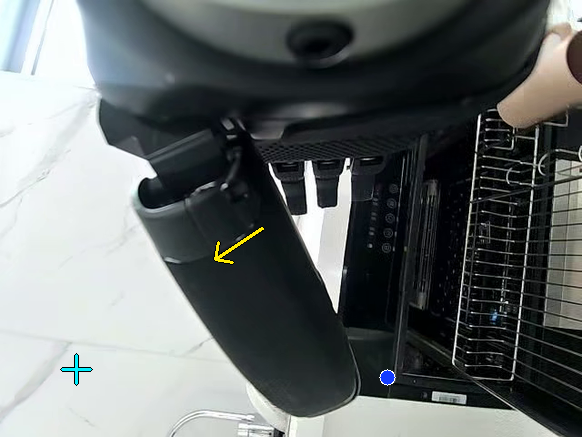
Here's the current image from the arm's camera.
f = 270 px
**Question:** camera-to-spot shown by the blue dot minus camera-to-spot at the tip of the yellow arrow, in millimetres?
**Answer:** About 345 mm.

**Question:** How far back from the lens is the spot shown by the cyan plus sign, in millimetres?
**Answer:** About 555 mm.

